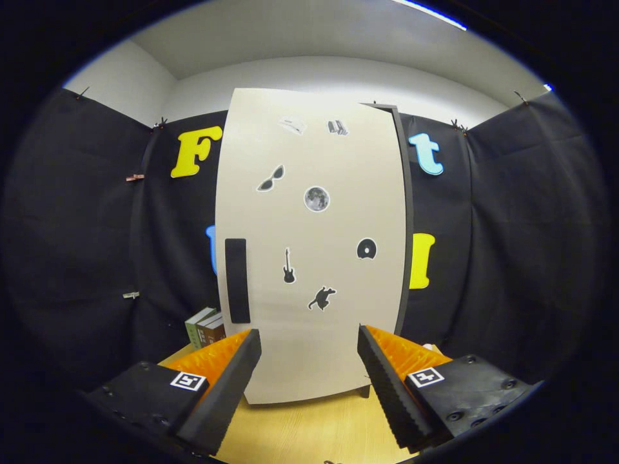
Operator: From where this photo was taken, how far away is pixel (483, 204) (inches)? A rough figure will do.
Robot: Close to 29 inches.
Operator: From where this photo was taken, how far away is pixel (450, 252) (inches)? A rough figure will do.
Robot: Close to 31 inches.
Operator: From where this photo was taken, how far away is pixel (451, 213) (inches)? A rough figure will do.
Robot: Close to 31 inches.
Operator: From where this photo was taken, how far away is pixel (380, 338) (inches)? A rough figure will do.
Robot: Close to 5 inches.
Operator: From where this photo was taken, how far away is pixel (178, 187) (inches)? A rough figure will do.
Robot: Close to 32 inches.
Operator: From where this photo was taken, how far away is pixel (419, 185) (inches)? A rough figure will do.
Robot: Close to 31 inches.
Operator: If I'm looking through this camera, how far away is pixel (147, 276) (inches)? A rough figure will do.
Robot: The camera is 30 inches from pixel (147, 276).
